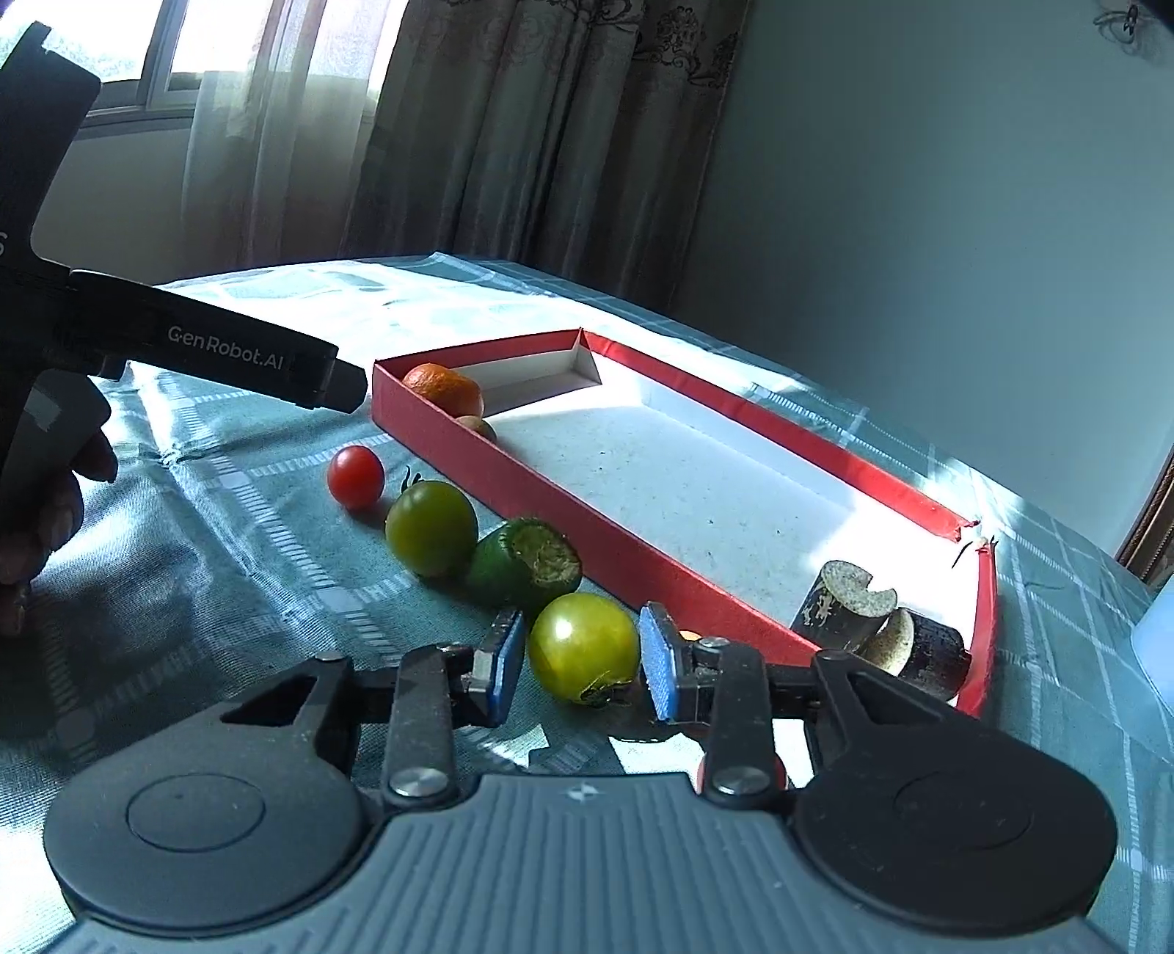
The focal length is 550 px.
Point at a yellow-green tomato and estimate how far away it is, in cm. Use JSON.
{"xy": [584, 648], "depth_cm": 13.0}
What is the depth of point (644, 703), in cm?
17.1
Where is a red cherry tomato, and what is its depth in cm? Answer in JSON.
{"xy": [356, 478], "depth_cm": 21.2}
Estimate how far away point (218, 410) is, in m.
0.253
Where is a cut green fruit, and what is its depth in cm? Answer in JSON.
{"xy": [527, 562], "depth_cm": 17.6}
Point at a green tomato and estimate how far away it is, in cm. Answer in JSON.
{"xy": [431, 527], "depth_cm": 18.6}
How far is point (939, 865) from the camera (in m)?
0.036
